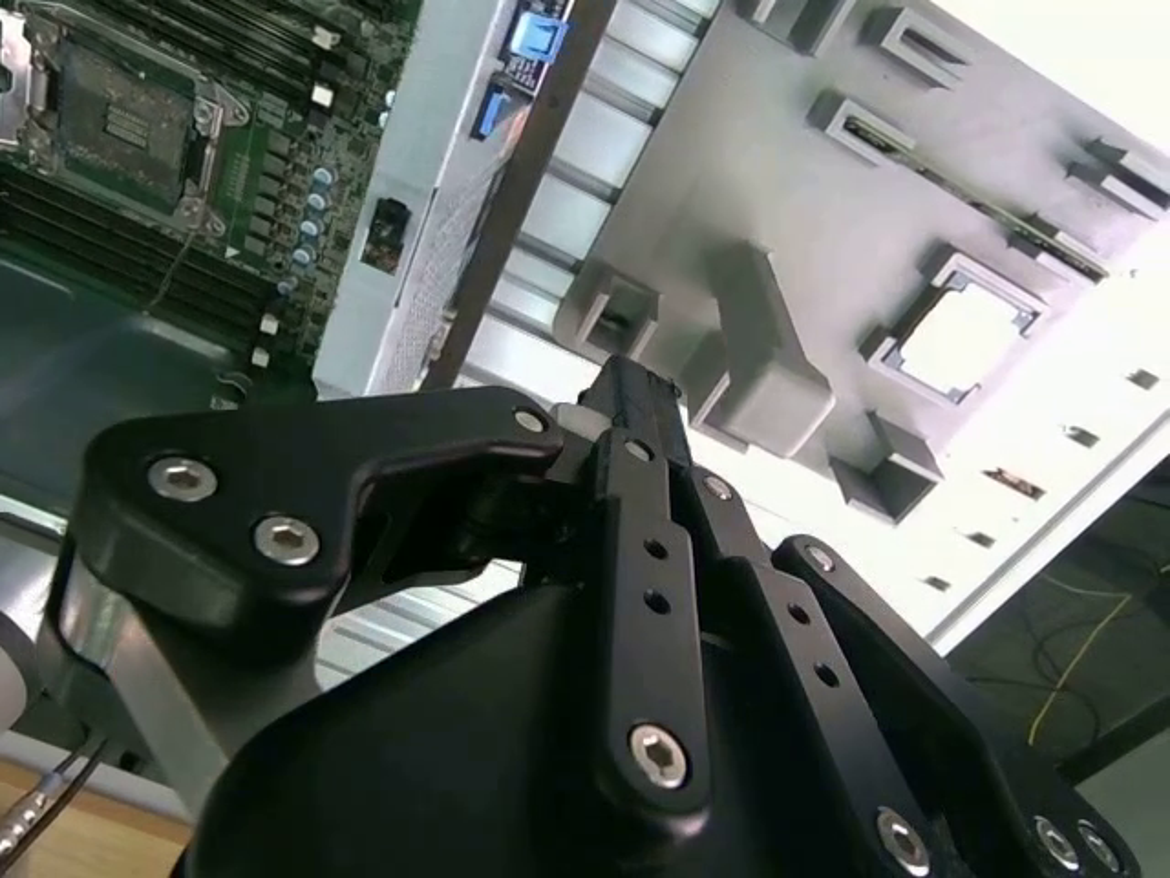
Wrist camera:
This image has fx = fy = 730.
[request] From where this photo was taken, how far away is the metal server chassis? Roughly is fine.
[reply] Roughly 7 cm.
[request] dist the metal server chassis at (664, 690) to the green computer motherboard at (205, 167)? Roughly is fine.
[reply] Roughly 35 cm.
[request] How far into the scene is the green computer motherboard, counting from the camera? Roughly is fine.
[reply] Roughly 33 cm.
